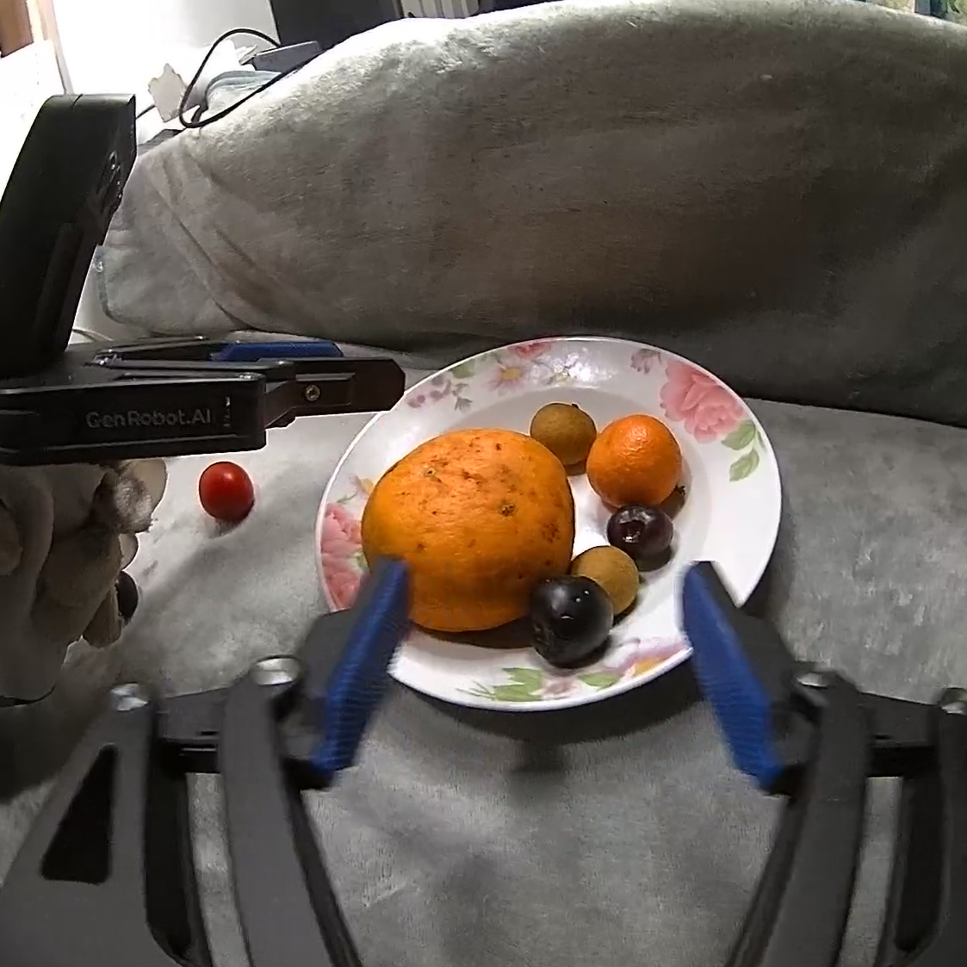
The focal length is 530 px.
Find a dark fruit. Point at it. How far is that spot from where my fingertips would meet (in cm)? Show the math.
Where the fingertips would meet: at (545, 579), depth ≈ 12.9 cm
Dark fruit: at (573, 613), depth ≈ 14.2 cm
Forward = object depth - fingertip depth = 14.2 - 12.9 = 1.3 cm
Right of the fingertips ≈ 0.8 cm
Down from the fingertips ≈ 1.4 cm
Distance = √(forward² + right² + down²) = √(1.3² + 0.8² + 1.4²) = 2.1 cm
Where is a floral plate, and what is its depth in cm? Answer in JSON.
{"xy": [731, 512], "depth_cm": 17.9}
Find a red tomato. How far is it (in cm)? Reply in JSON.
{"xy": [224, 485], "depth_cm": 23.8}
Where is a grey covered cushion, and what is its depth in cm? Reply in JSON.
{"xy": [582, 854], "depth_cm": 11.8}
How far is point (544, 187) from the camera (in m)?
0.215
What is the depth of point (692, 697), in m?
0.151
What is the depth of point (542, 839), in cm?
12.4
